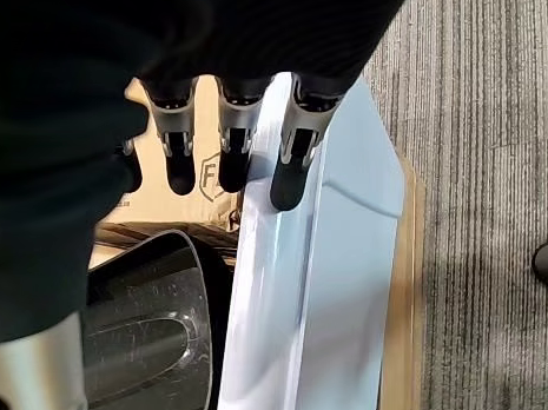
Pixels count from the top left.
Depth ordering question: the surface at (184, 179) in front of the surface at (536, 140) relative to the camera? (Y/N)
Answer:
Y
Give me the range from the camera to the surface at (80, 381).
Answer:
Roughly 7 centimeters
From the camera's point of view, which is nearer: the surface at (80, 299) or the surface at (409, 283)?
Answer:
The surface at (80, 299)
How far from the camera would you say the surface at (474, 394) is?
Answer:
Roughly 55 centimeters
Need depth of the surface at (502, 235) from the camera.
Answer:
Roughly 59 centimeters
